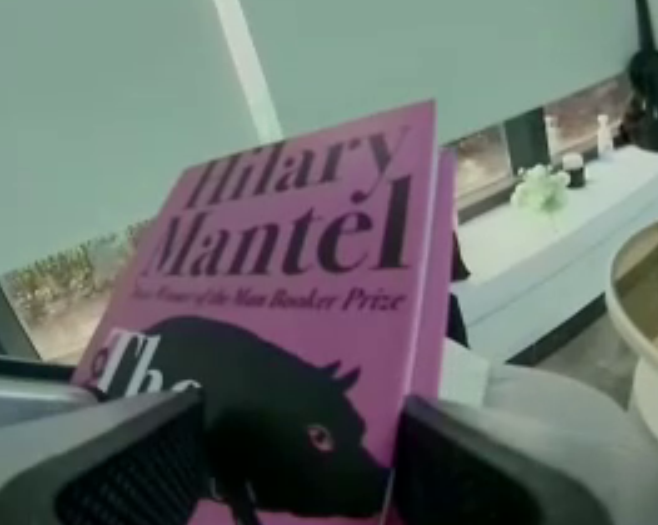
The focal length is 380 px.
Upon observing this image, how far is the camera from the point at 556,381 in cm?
50.7

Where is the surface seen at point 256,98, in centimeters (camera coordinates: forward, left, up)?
(75.2, 15.6, 35.3)

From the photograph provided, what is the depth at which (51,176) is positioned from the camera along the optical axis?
26.05 inches

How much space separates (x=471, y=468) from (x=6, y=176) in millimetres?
928

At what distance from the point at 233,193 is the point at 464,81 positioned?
0.969 metres

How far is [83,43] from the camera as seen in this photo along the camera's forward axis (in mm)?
596

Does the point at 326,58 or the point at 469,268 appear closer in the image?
the point at 326,58

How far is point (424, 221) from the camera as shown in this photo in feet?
0.384

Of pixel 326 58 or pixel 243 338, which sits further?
pixel 326 58

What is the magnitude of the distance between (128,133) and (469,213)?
976 millimetres

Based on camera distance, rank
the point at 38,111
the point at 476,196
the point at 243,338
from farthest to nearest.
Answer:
the point at 476,196
the point at 38,111
the point at 243,338

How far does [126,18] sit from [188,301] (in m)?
0.785

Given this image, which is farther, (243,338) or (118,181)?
(118,181)

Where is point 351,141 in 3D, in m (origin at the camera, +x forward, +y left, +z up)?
(0.137, -0.009, 0.046)

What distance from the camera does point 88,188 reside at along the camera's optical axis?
69.6cm

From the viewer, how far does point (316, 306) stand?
116 mm

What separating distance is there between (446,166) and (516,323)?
3.106ft

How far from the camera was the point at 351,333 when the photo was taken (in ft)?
0.360

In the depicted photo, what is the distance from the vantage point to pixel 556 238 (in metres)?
0.905

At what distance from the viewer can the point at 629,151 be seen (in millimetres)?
1245

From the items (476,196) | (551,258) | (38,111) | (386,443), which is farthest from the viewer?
(476,196)

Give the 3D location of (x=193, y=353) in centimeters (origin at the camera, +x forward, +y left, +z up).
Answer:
(12.5, 4.6, -3.2)

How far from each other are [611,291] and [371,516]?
69.3 centimetres
